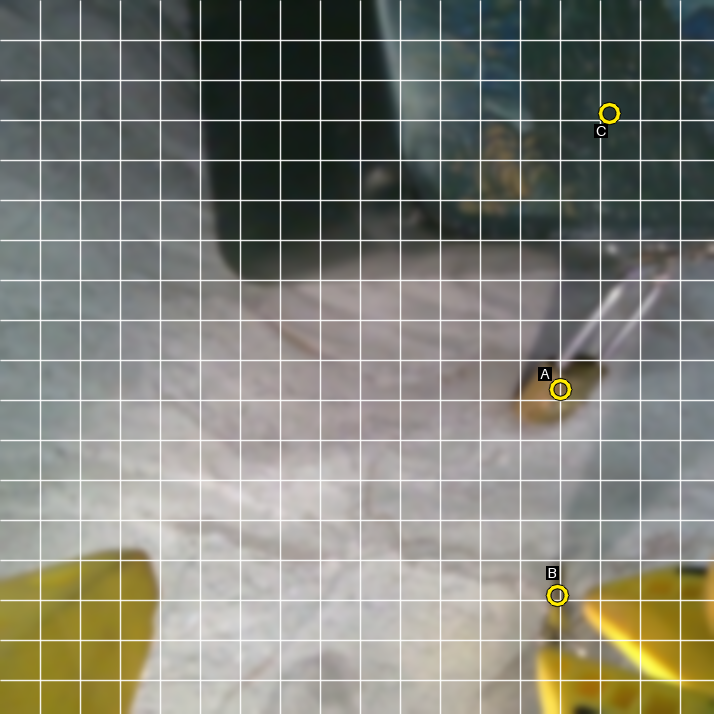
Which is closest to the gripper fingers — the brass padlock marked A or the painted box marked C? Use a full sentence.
From the fingertips, the nearer of the brass padlock marked A and the painted box marked C is the painted box.
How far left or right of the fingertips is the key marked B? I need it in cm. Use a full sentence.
Laterally, the key marked B lies away from the gripper tips by 5.4 centimeters right.
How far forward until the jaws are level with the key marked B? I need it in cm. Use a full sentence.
In the gripper's forward direction, the gap from the tips to the key marked B measures 10.6 centimeters.
